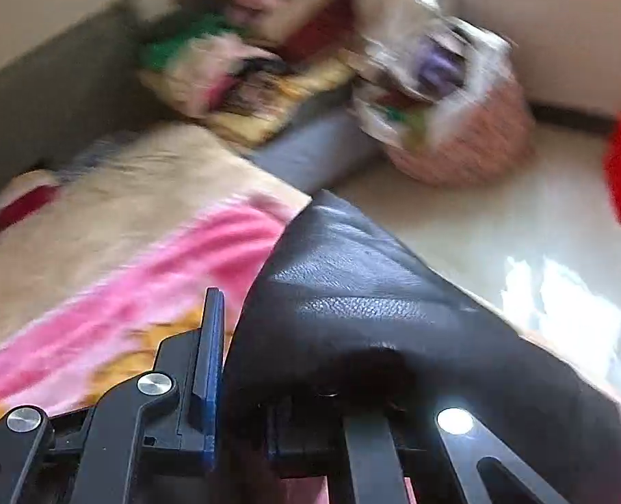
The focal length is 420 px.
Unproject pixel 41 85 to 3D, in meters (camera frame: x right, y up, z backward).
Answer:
(-1.187, 0.725, -1.481)

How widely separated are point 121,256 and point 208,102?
0.847m

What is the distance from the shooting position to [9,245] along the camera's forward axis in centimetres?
114.8

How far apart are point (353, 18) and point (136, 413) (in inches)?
66.13

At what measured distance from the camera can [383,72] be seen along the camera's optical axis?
132.8cm

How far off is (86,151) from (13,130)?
382 millimetres

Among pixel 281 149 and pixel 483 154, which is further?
pixel 281 149

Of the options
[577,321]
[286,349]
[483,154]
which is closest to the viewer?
[286,349]

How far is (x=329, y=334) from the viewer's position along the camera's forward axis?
0.280 feet

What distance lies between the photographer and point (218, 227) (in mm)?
637

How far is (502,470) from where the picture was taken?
6.0 centimetres

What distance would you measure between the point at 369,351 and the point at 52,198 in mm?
1663

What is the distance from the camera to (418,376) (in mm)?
82

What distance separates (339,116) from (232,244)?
39.77 inches

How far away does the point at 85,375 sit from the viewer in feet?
1.529

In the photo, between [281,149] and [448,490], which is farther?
[281,149]

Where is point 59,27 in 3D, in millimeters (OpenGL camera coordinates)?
(-1158, 1042, -1502)

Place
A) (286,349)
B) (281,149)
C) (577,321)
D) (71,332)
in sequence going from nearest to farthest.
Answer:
(286,349) → (71,332) → (577,321) → (281,149)

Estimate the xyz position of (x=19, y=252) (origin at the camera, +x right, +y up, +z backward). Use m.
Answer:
(-0.870, -0.027, -1.051)

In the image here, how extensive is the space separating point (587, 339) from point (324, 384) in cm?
87.8

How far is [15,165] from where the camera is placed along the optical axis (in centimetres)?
152.7

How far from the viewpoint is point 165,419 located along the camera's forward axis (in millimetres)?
74

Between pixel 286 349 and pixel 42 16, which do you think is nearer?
pixel 286 349
